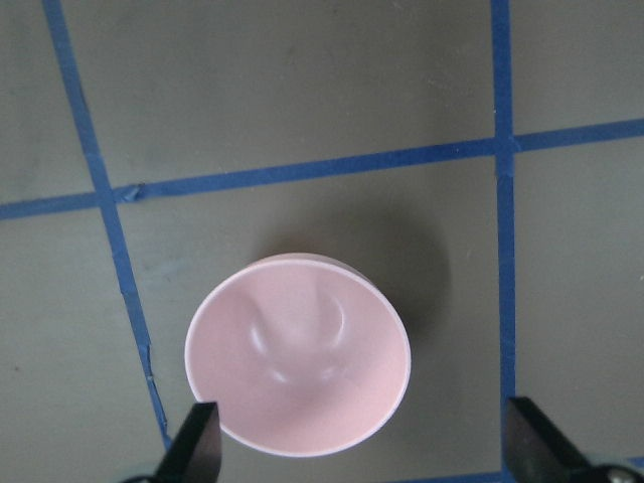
Laterally, the bowl seen at column 298, row 346 lies away from the gripper tips by 3.0 centimeters to the left.
To be level with the bowl seen at column 298, row 346, the gripper must still advance 13.7 centimeters.
